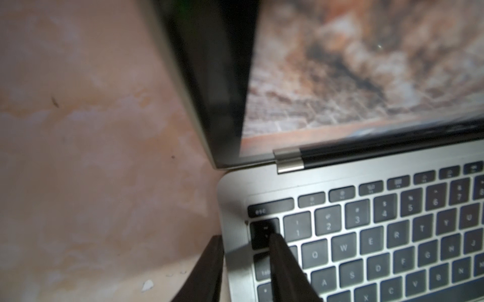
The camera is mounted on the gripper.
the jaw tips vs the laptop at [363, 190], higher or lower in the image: Lower.
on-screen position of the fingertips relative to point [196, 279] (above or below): Above.
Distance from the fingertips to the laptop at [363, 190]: 2.8 in.
